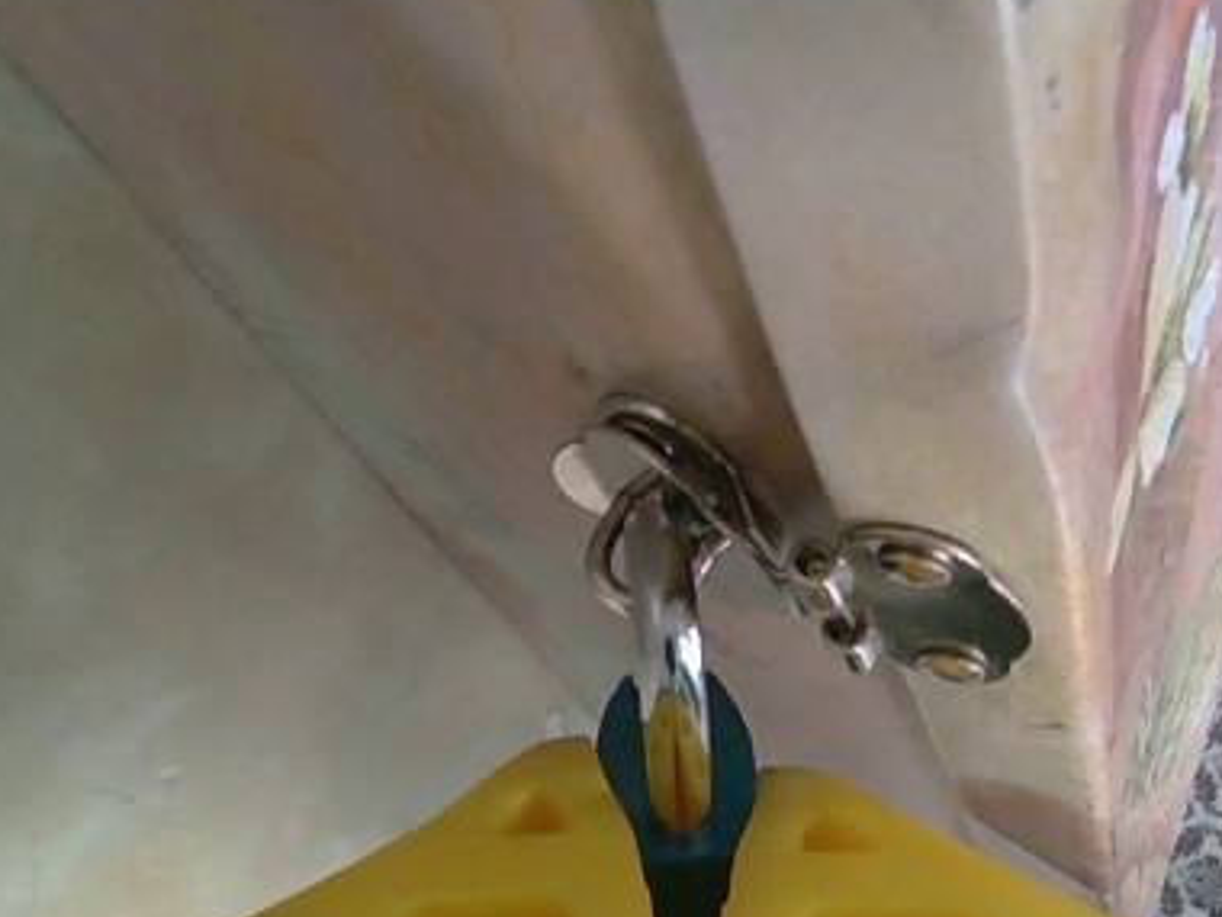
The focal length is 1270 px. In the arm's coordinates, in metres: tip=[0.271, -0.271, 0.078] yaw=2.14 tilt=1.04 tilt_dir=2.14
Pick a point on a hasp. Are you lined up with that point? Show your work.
Hasp: at (924, 603)
Where the gripper would land if it went straight down: (137, 583)
Offset right in the image ≈ 0.010 m
Offset up in the image ≈ 0.020 m
Image right, in the arm's axes = (cos(yaw), sin(yaw)) = (cos(2.14), sin(2.14)) = (-0.539, 0.842)
Image up, in the arm's axes = (-sin(yaw), cos(yaw)) = (-0.842, -0.539)
Move = offset right × image right + offset up × image up = 0.010 × (-0.539, 0.842) + 0.020 × (-0.842, -0.539) = (-0.022, -0.002) m
Goal = tip + move = (0.271, -0.271) + (-0.022, -0.002) = (0.249, -0.273) m
Length of the move = √((-0.022)² + (-0.002)²) = 0.022 m
Lined up (within 0.02 m)? 0.022 ≥ 0.02, so no
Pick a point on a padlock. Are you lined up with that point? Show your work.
Padlock: at (676, 764)
Where the gripper would land if it went straight down: (137, 583)
Offset right in the image ≈ -0.006 m, ignoring height (the point only appears right of the landing spot because of the viewpoint)
Offset up in the image ≈ 0.013 m, ignoring height (the point only appears below the landing spot because of the viewpoint)
Image right, in the arm's axes = (cos(yaw), sin(yaw)) = (cos(2.14), sin(2.14)) = (-0.539, 0.842)
Image up, in the arm's axes = (-sin(yaw), cos(yaw)) = (-0.842, -0.539)
Move = offset right × image right + offset up × image up = -0.006 × (-0.539, 0.842) + 0.013 × (-0.842, -0.539) = (-0.008, -0.012) m
Goal = tip + move = (0.271, -0.271) + (-0.008, -0.012) = (0.263, -0.283) m
Length of the move = √((-0.008)² + (-0.012)²) = 0.014 m
Lined up (within 0.02 m)? 0.014 < 0.02, so yes
